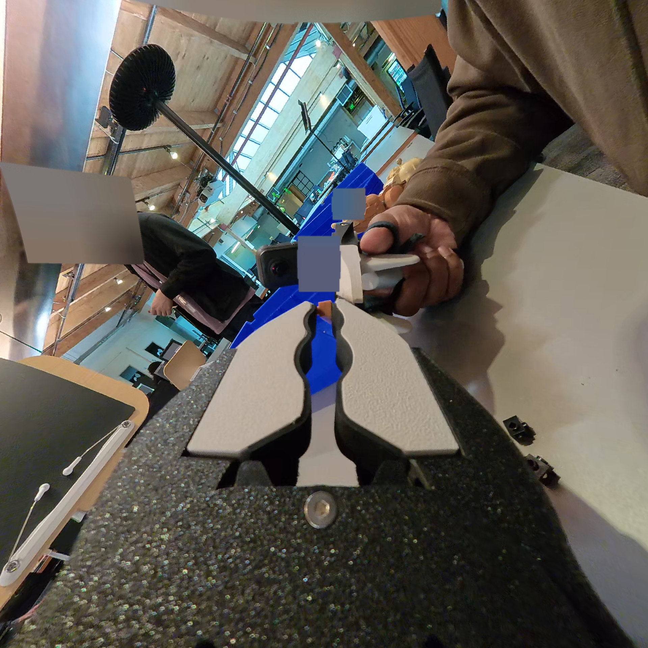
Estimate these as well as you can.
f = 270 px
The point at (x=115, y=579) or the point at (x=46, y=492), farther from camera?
the point at (x=46, y=492)
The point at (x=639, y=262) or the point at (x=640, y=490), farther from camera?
the point at (x=639, y=262)
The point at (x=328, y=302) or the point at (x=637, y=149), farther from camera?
the point at (x=637, y=149)
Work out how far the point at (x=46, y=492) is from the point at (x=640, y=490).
61 cm
